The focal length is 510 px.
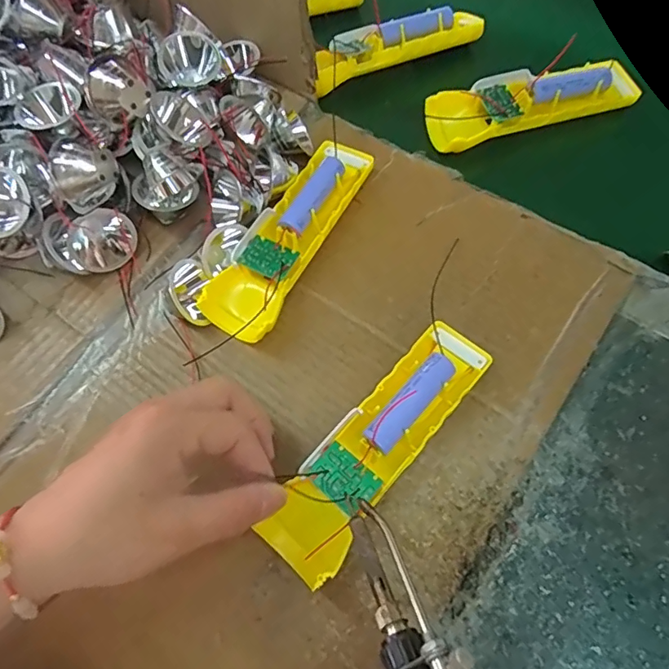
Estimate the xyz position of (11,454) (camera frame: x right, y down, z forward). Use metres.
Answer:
(-0.196, 0.073, 0.307)

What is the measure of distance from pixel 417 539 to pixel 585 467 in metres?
0.10

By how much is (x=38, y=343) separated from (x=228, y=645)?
0.22m

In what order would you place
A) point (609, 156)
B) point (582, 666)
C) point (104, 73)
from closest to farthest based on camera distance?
point (582, 666) → point (104, 73) → point (609, 156)

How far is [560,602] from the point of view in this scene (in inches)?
10.54

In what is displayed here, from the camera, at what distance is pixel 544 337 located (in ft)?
1.02

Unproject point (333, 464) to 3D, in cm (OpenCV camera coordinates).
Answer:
(-0.1, 7.0, 27.4)

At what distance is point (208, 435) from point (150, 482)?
3.2cm

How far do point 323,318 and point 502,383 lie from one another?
118mm

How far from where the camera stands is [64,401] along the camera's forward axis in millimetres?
318

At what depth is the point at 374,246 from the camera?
34.8 centimetres

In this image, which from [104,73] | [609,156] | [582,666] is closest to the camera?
[582,666]

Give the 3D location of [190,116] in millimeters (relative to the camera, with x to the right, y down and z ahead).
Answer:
(-97, -147, 339)

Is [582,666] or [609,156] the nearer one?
[582,666]

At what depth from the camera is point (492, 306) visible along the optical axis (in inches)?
12.75

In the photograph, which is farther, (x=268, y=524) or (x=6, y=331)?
(x=6, y=331)

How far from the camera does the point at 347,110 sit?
0.43m

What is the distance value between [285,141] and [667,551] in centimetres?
33.9

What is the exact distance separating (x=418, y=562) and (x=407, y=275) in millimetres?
173

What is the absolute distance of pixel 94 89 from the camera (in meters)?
0.31

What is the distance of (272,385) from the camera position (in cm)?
32.2

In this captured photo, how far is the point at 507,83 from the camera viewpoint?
14.49 inches

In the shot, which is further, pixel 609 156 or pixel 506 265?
pixel 609 156
